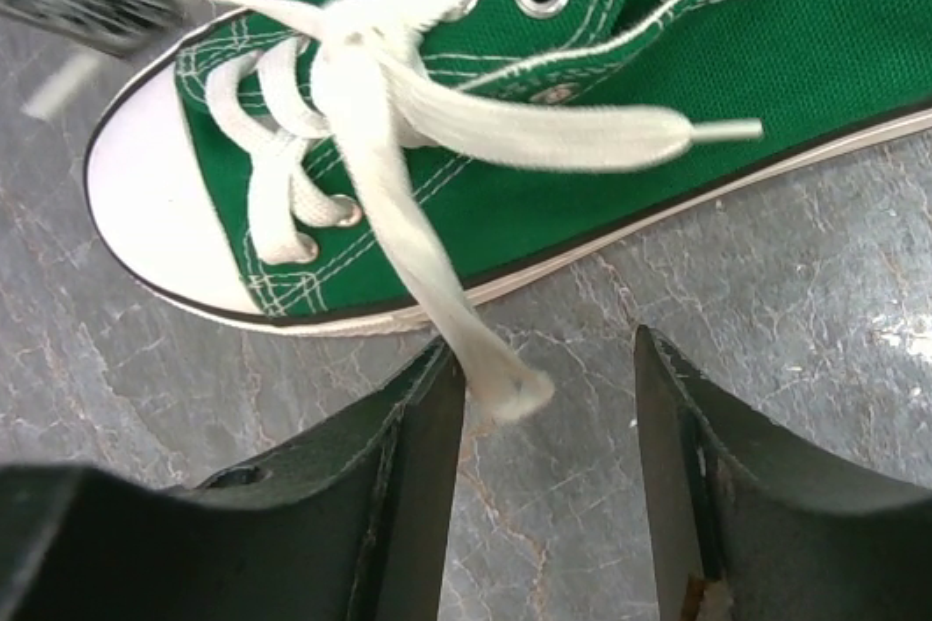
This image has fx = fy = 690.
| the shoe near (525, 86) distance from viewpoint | 11.8 cm |
